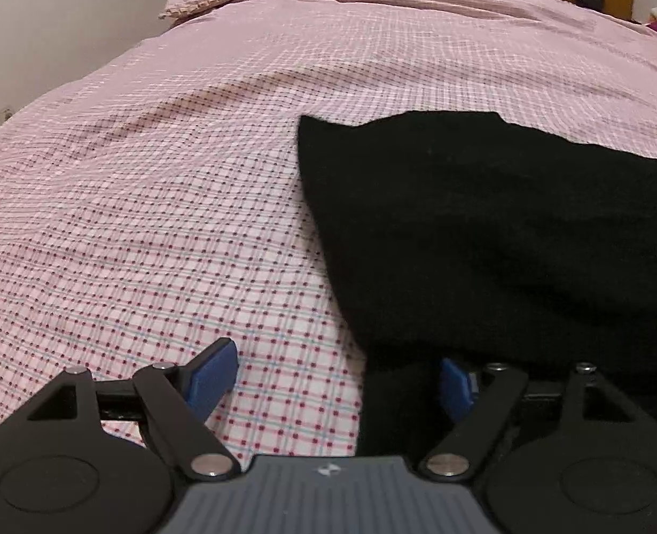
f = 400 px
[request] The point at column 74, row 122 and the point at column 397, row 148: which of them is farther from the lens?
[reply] the point at column 74, row 122
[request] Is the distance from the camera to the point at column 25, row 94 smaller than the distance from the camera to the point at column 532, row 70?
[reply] no
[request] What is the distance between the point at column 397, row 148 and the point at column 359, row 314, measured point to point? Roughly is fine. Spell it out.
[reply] thirteen centimetres
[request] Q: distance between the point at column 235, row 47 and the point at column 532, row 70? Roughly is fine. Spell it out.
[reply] thirty-nine centimetres
